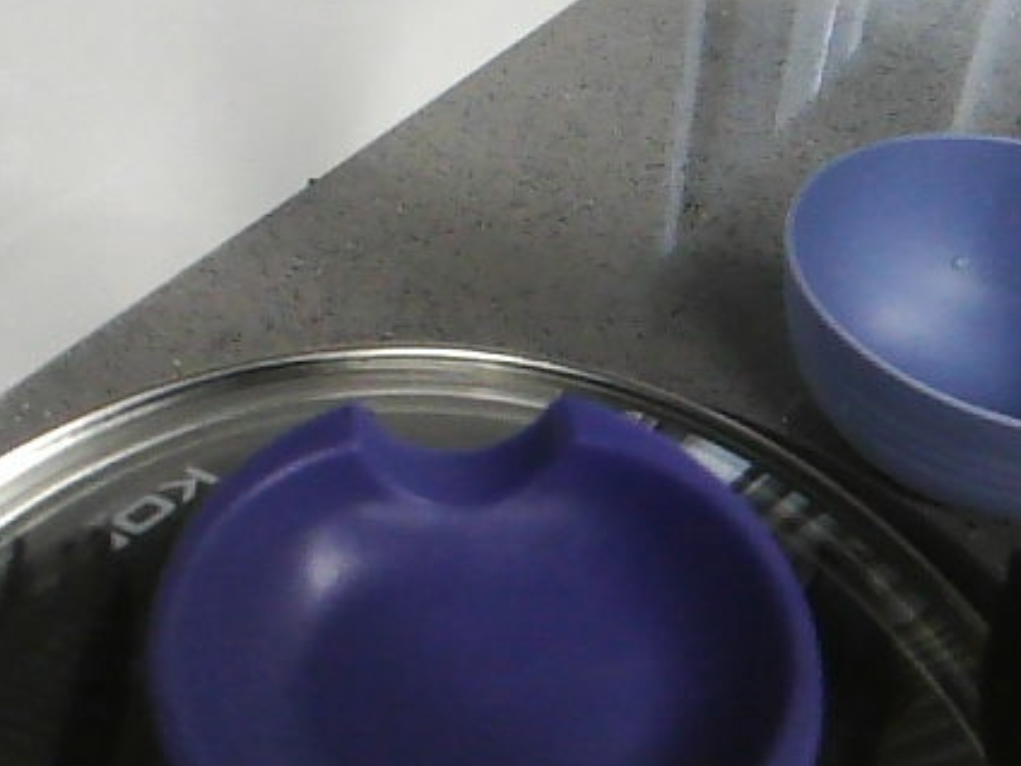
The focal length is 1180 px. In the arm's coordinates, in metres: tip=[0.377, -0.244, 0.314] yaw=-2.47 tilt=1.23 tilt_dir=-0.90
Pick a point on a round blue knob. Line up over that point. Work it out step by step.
Round blue knob: pixel (485, 670)
Going straight down, the gripper lands at: (565, 629)
Error right in the picture ~ -0.007 m
Error up in the picture ~ -0.004 m
Picture right, in the arm's axes = (cos(yaw), sin(yaw)) = (cos(-2.47), sin(-2.47)) = (-0.783, -0.622)
Picture up, in the arm's axes = (-sin(yaw), cos(yaw)) = (0.622, -0.783)
Move = error right * picture right + error up * picture up = -0.007 * (-0.783, -0.622) + (-0.004) * (0.622, -0.783) = (0.003, 0.007) m
Target = tip + move = (0.377, -0.244) + (0.003, 0.007) = (0.380, -0.237) m
Length of the move = sqrt(0.003**2 + 0.007**2) = 0.008 m
Lined up before moving (within 0.02 m)? 0.008 < 0.02, so yes
